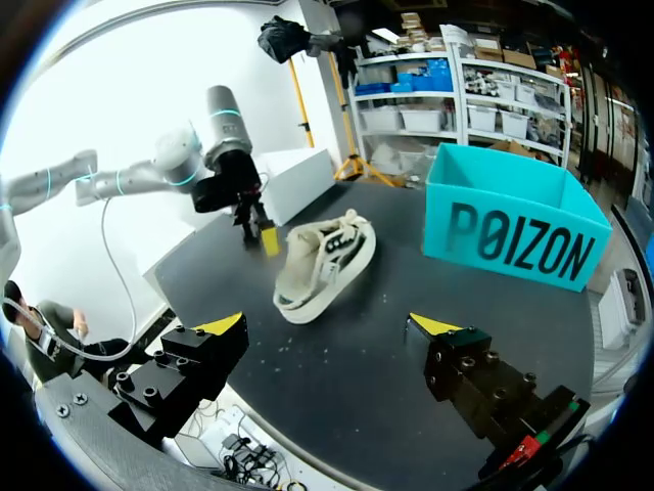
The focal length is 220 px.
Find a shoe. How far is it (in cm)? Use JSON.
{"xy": [324, 265], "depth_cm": 35.2}
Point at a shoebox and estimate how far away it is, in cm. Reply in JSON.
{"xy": [510, 230], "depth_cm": 25.8}
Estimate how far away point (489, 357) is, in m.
0.058
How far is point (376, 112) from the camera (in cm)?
195.4
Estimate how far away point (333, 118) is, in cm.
213.4
